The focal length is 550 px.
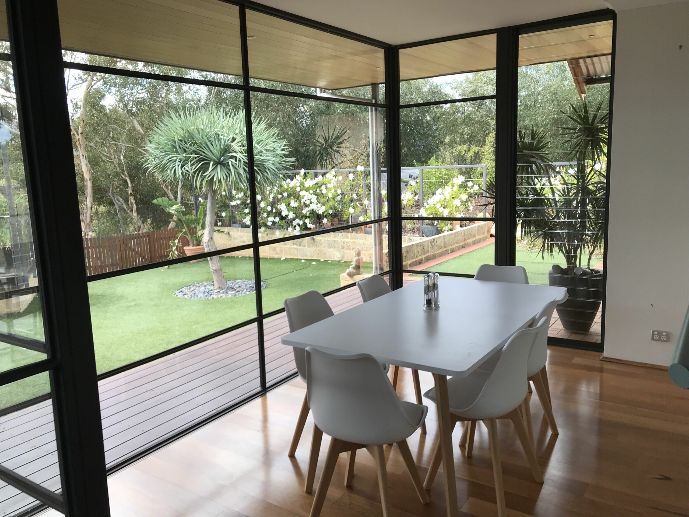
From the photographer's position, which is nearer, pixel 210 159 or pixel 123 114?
pixel 123 114

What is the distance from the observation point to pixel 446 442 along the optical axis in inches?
101

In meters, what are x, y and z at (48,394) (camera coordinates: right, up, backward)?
(-1.39, -0.63, -2.57)

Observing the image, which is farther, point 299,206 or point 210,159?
point 299,206

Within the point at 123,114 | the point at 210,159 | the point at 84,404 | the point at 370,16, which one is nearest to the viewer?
the point at 84,404

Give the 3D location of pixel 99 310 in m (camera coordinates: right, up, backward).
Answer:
(-1.40, -0.30, -3.13)

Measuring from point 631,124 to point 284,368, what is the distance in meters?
3.44

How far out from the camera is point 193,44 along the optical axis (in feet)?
11.9

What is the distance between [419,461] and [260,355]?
5.28ft

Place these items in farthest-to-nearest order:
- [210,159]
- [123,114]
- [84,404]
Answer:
[210,159]
[123,114]
[84,404]

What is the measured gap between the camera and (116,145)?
3186 mm

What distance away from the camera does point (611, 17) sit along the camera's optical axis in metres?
4.57

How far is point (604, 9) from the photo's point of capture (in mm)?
4523

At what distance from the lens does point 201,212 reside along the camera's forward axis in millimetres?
3748

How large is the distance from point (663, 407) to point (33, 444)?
151 inches

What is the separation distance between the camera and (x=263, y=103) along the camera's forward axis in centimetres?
421

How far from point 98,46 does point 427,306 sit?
2.41 meters

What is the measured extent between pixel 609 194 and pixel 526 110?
1109mm

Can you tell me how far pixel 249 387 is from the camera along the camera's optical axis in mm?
4238

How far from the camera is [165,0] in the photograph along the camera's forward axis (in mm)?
3408

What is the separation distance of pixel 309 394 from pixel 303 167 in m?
2.58

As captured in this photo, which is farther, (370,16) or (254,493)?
(370,16)

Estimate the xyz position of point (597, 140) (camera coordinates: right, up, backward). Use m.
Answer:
(2.21, 1.03, -4.80)
